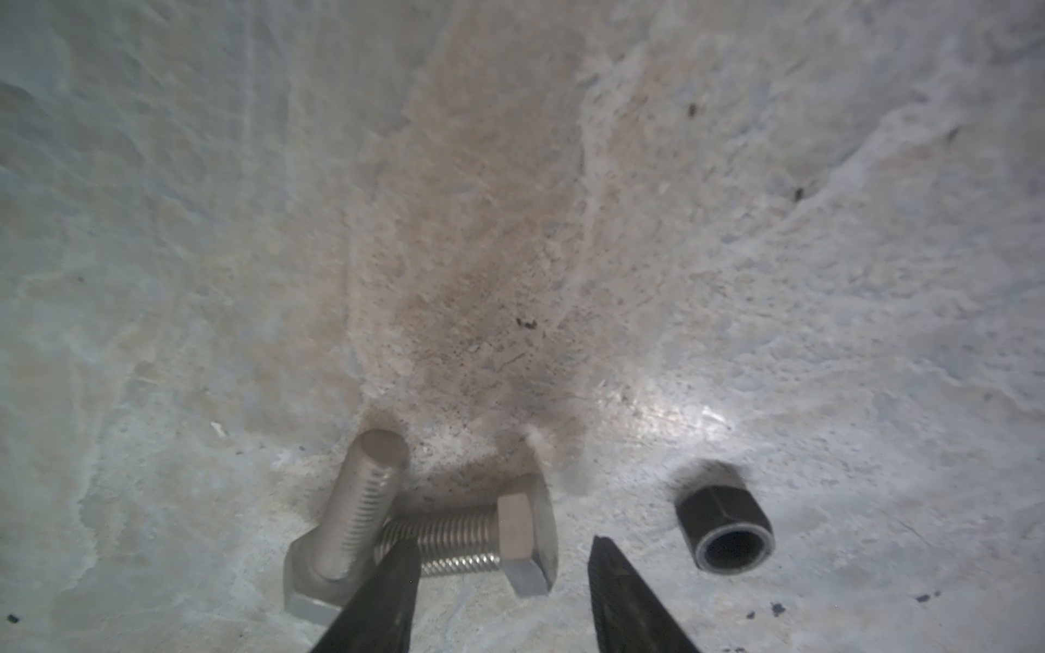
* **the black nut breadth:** 21 mm.
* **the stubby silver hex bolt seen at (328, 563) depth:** 98 mm.
